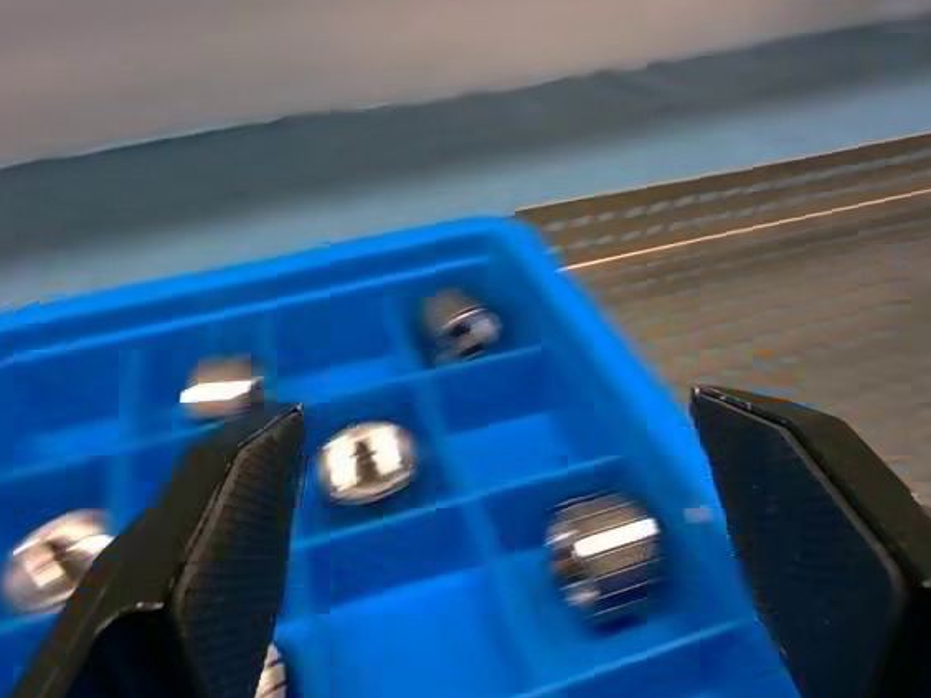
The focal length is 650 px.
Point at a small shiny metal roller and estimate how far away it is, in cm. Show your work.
Pixel: (603, 538)
Edge pixels: (595, 497), (620, 616)
Size in pixels = sqrt((620 - 595)^2 + (616 - 497)^2) = 122 px
True size: about 3.5 cm
Distance = focal length * true size / size in pixels = 650 * 3.5 / 122 = 18.6 cm
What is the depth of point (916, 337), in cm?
33.7
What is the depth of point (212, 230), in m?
0.425
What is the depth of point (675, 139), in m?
0.506
